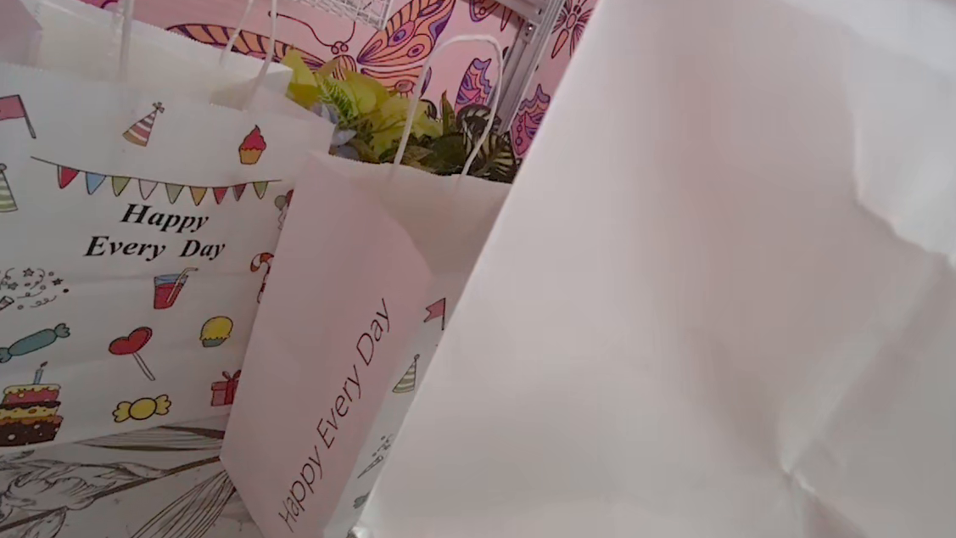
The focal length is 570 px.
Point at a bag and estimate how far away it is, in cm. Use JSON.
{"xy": [109, 189], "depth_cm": 34.7}
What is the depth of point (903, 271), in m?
0.090
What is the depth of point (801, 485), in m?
0.101
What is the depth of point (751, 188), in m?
0.094
